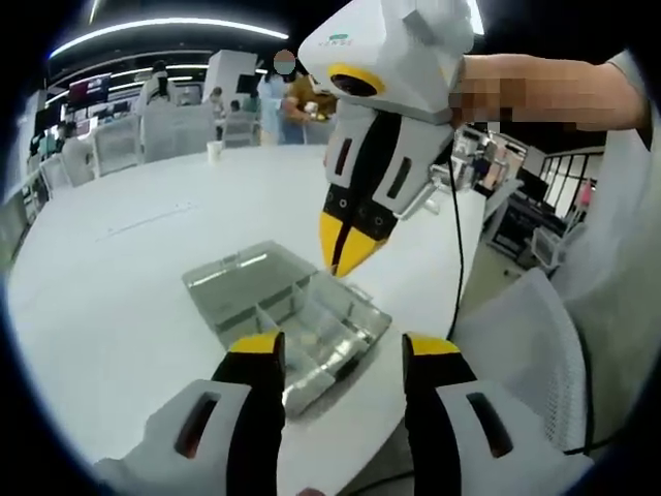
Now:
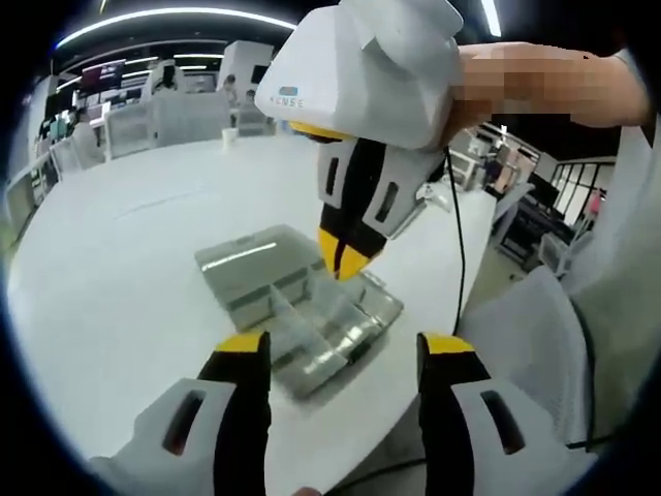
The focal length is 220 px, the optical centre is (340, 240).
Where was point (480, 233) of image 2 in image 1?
[471, 231]
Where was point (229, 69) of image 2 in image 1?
[215, 80]
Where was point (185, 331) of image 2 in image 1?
[177, 352]
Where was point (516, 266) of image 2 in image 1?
[510, 261]
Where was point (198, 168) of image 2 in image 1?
[185, 184]
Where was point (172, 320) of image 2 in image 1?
[164, 342]
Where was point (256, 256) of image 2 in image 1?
[242, 275]
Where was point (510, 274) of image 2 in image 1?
[504, 269]
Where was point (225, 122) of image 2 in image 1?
[210, 135]
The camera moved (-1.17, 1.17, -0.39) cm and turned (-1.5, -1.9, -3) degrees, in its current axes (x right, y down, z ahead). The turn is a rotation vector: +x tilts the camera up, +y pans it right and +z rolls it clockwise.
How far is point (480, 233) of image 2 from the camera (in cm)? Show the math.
Match in image 1: (471, 231)
Lens distortion: too large to triangulate
Estimated depth ≈ 65.3 cm
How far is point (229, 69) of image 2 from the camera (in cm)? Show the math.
Match in image 1: (215, 80)
Lens distortion: too large to triangulate
Estimated depth ≈ 289.4 cm
